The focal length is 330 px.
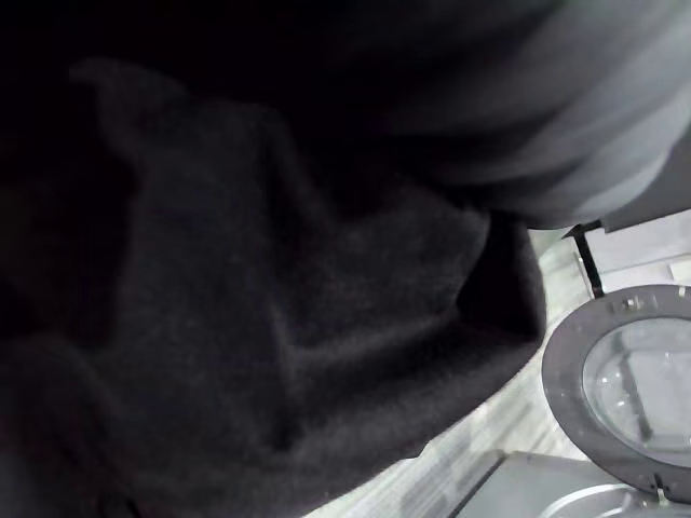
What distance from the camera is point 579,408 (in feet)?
2.632

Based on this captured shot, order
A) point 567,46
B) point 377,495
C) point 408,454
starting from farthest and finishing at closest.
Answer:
point 377,495
point 408,454
point 567,46

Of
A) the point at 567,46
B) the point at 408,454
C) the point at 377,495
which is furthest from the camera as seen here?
the point at 377,495

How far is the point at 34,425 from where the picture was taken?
0.042 m

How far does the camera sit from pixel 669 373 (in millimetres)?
670

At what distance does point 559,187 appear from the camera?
0.204 feet

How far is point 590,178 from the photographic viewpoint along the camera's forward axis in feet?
0.200

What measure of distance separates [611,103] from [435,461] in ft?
2.972

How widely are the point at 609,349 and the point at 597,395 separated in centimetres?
11.9

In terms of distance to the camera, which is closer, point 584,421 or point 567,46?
point 567,46

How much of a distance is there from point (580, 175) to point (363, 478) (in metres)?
0.074

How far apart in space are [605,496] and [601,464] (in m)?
0.072

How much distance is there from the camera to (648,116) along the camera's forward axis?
4.8 centimetres

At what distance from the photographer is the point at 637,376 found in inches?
27.93

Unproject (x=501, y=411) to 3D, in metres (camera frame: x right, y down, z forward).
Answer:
(0.440, 0.423, 0.975)

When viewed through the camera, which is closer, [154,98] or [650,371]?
[154,98]

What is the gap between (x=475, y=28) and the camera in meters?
0.039

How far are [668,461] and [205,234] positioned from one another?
3.329 ft

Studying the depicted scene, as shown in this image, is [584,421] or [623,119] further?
[584,421]

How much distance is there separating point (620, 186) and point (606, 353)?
883mm

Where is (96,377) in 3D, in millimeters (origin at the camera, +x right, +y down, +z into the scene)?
(-38, 16, 49)

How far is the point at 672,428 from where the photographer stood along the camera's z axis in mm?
671

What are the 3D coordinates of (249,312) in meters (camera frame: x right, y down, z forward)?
(-0.019, 0.008, 0.058)
